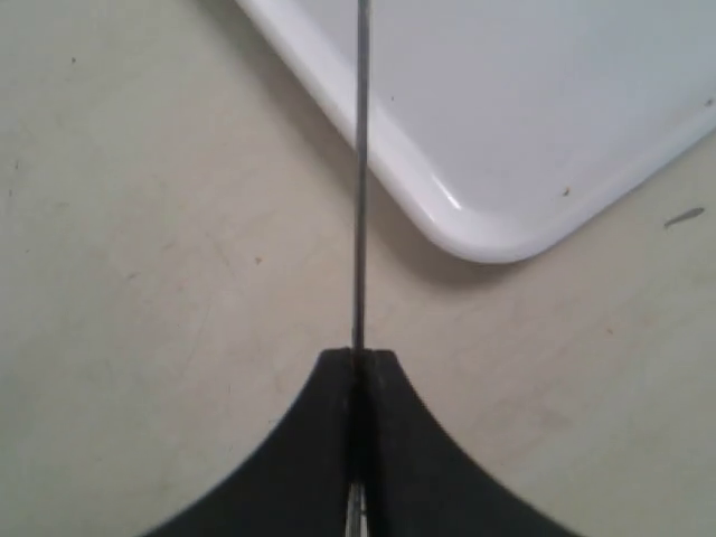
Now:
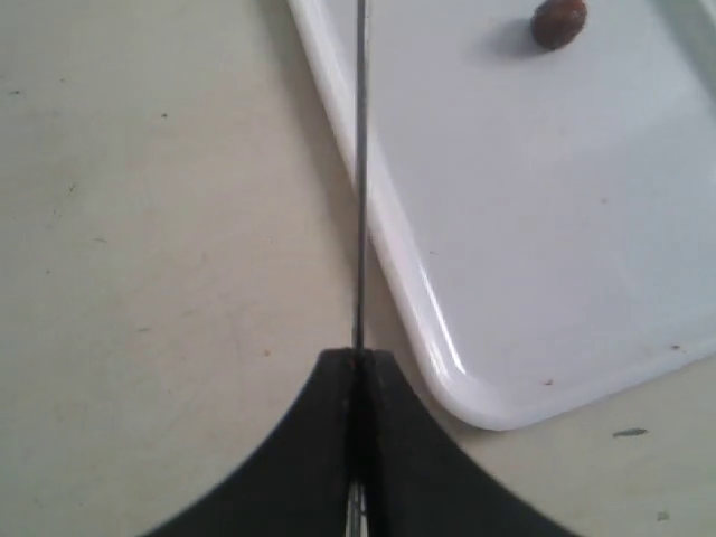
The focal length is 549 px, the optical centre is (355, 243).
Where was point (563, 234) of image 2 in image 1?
[542, 18]
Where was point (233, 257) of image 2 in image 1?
[192, 176]
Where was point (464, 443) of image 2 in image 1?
[489, 285]
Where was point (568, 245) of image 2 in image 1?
[552, 28]
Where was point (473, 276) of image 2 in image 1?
[451, 105]
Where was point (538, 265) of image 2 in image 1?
[522, 65]
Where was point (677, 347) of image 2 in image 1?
[710, 102]
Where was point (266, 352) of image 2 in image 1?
[257, 260]
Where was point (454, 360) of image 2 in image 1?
[453, 203]
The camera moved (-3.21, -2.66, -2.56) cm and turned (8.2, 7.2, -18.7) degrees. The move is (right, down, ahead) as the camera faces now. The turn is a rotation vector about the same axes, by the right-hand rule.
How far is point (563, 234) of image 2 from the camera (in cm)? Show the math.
Match in image 1: (542, 18)
Lens distortion: small
Without the rotation = (542, 18) rotated by (-8.2, -7.2, 18.7) degrees = (508, 165)
Shift in y = 165 - 234 = -69 px
Pixels from centre = 165 - 243 = -78 px
Depth = (focal length · move down - pixels from centre · move ahead) / shift = (549 · (-2.66) - (-78) · (-2.56)) / (-69) = (-1460.34 - 199.68) / (-69) = -1660.02 / (-69) = 24.1 cm
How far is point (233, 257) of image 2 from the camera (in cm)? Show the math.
Match in image 1: (192, 176)
Lens distortion: small
Without the rotation = (192, 176) rotated by (-8.2, -7.2, 18.7) degrees = (136, 191)
Shift in x = 136 - 233 = -97 px
Pixels from centre = 136 - 355 = -219 px
Depth = (focal length · move right - pixels from centre · move ahead) / shift = (549 · (-3.21) - (-219) · (-2.56)) / (-97) = (-1762.29 - 560.64) / (-97) = -2322.93 / (-97) = 23.9 cm
